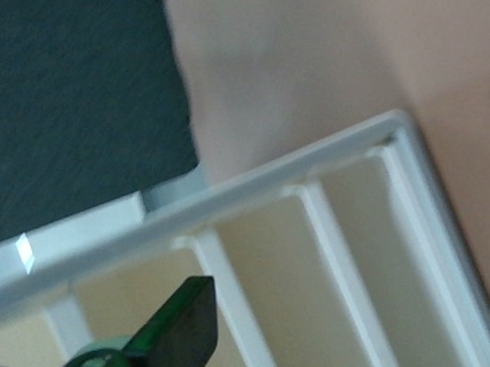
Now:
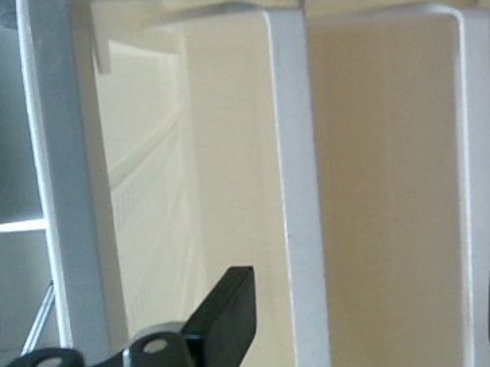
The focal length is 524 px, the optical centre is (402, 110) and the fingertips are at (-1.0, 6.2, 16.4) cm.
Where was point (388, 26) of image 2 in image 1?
[147, 262]
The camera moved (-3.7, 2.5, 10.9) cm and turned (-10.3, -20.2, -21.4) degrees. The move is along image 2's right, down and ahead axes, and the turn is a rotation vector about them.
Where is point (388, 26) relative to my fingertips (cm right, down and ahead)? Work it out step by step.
In image 1: (147, 262)
Lens distortion: small
With the camera's turn undone = (147, 262) rotated by (10.3, 20.2, 21.4) degrees = (333, 97)
Parallax in y = 97 - 26 = 71 px
Pixels from centre = 97 - 110 = -13 px
Depth = (focal length · move down - pixels from centre · move ahead) / parallax = (524 · 2.5 - (-13) · 10.9) / 71 = (1310 - (-141.7)) / 71 = 1451.7 / 71 = 20.4 cm
Right of the camera = (x - centre x) · depth / focal length = (388 - 402) · 20.4 / 524 = -0.5 cm
Down from the camera = (y - centre y) · depth / focal length = (26 - 110) · 20.4 / 524 = -3.3 cm
From the fingertips = (right, down, depth) - fingertips = (-0.5, -3.3, 20.4) - (-1.0, 6.2, 16.4) = (0.5, -9.5, 4.0) cm
Between the fingers? no
